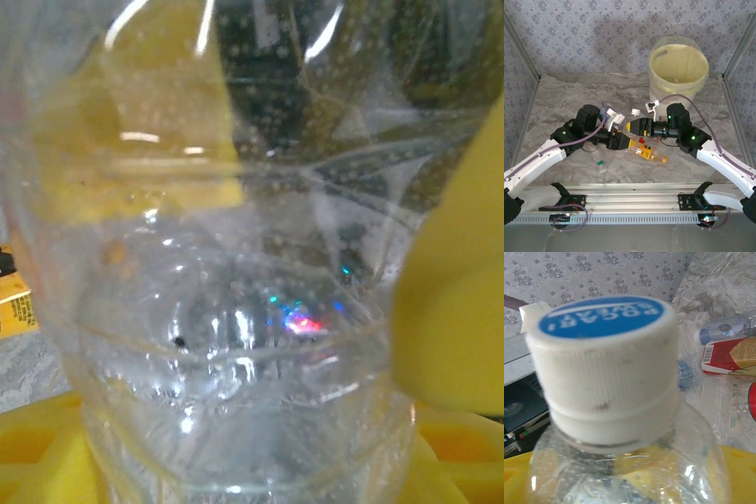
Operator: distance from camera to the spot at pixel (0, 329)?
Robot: ~243 millimeters
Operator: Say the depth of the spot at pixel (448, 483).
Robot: ~55 millimeters
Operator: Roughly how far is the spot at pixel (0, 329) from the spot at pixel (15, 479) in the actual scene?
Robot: ~225 millimeters
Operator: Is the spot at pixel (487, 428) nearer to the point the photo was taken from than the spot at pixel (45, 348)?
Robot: yes
